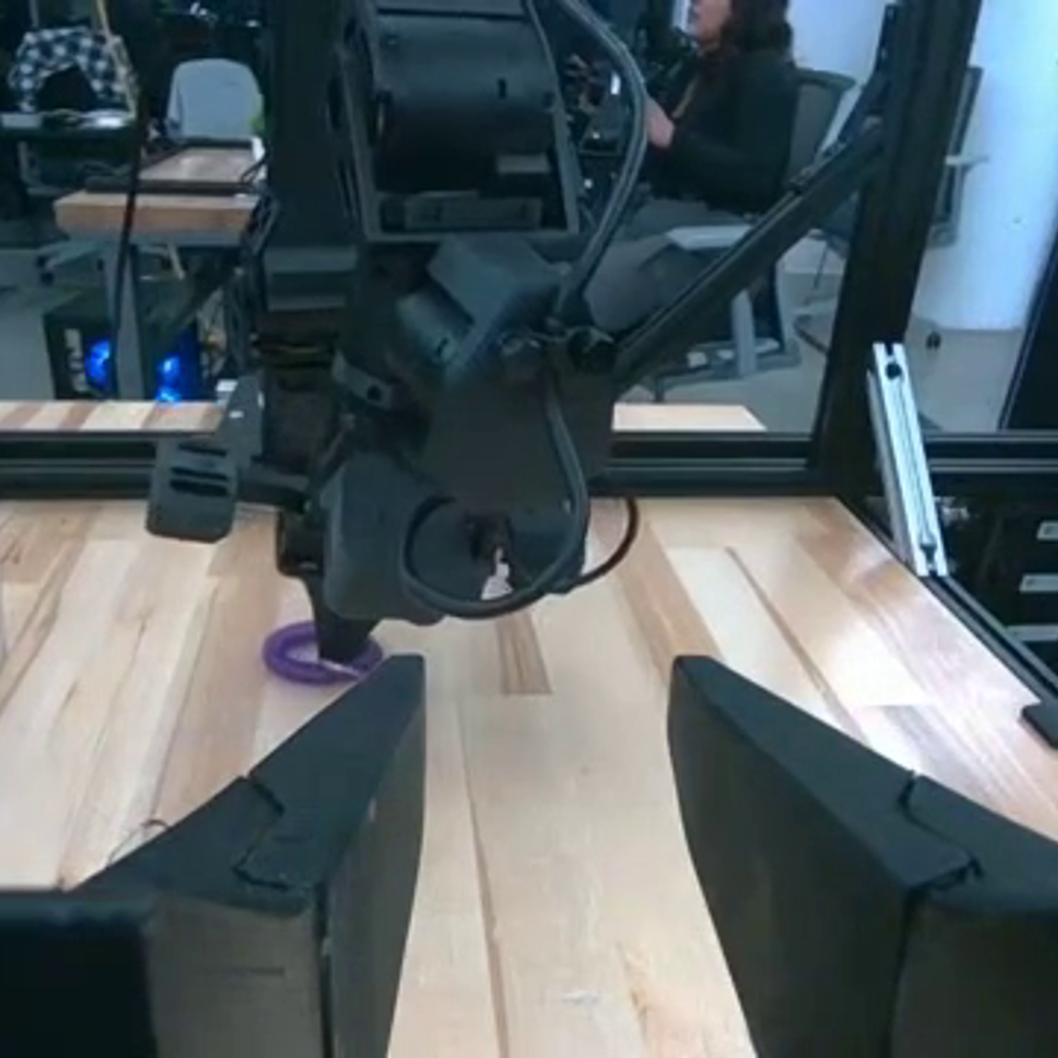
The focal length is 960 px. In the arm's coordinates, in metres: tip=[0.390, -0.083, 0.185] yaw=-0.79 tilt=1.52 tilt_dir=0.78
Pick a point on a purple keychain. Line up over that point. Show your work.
Purple keychain: at (295, 662)
Going straight down, the gripper lands: below the image
Error right in the image ≈ -0.095 m
Error up in the image ≈ 0.300 m
Image right, in the arm's axes = (cos(yaw), sin(yaw)) = (cos(-0.79), sin(-0.79)) = (0.704, -0.710)
Image up, in the arm's axes = (-sin(yaw), cos(yaw)) = (0.710, 0.704)
Move = error right * image right + error up * image up = -0.095 * (0.704, -0.710) + 0.300 * (0.710, 0.704) = (0.146, 0.279) m
New position = tip + move = (0.390, -0.083) + (0.146, 0.279) = (0.536, 0.196) m
Distance to move = sqrt(0.146^2 + 0.279^2) = 0.315 m
Lined up before the move (within 0.02 m)? 0.315 >= 0.02, so no
